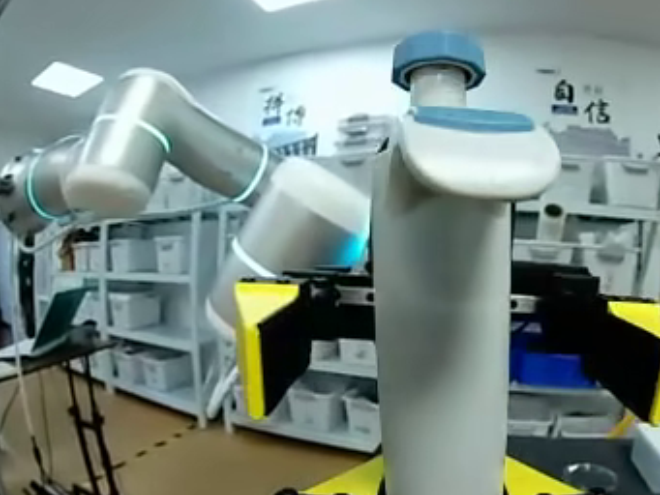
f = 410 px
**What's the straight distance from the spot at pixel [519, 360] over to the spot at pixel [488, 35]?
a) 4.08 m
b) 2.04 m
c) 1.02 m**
b) 2.04 m

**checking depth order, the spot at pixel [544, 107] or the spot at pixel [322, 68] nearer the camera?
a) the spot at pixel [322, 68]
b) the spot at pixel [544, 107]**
b) the spot at pixel [544, 107]

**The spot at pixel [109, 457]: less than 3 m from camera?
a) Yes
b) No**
a) Yes

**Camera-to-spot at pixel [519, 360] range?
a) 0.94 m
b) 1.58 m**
b) 1.58 m

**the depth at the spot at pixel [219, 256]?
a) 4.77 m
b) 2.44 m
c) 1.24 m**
b) 2.44 m

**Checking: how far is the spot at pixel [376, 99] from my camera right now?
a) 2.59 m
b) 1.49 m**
a) 2.59 m

